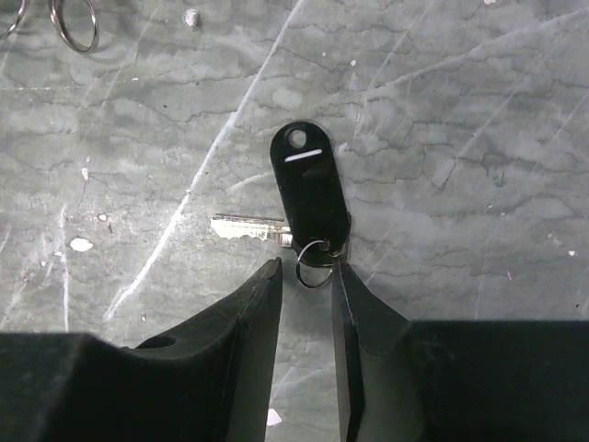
between pixel 46,279 and pixel 564,147 which is further from camera
(A) pixel 564,147 (B) pixel 46,279
B

Compute the depth of pixel 180,81 in camera coordinates.
(A) 141 millimeters (B) 67 millimeters (C) 32 millimeters
A

Depth check: which is nearer the camera, pixel 63,160 or pixel 503,380?
(A) pixel 63,160 (B) pixel 503,380
B

Say the depth of pixel 254,145.
(A) 144 millimeters (B) 92 millimeters
A

What's the depth to pixel 49,96?
(A) 147 millimeters (B) 85 millimeters (C) 49 millimeters (D) 253 millimeters
A

